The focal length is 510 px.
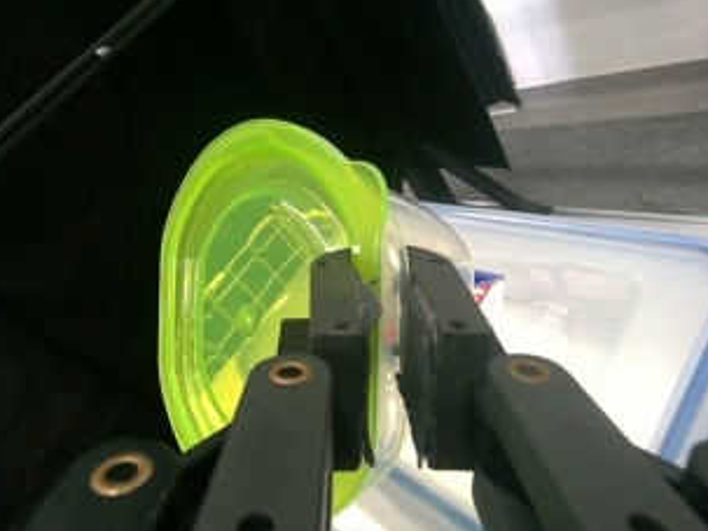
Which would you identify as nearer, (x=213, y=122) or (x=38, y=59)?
(x=38, y=59)

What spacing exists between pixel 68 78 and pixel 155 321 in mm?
587

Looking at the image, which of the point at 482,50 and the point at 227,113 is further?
the point at 482,50

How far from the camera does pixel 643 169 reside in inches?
57.01

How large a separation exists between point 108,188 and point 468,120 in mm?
1032

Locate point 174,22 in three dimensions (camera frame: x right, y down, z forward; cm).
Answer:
(-42.5, -57.3, 117.1)

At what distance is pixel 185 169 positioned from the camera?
49.07 inches

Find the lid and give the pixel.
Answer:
[241, 288]

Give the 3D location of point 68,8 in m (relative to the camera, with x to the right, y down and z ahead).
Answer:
(-0.579, -0.522, 0.995)

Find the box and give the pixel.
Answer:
(643, 298)

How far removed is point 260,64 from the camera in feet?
4.409

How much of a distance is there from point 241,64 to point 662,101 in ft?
4.007

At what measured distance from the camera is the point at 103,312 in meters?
1.173

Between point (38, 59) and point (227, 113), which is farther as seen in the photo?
point (227, 113)

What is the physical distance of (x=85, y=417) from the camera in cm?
119.5

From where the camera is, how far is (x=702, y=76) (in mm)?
1470

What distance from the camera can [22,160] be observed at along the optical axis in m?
0.990

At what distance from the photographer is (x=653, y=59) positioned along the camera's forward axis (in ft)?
4.821

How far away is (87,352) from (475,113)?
1.237 m
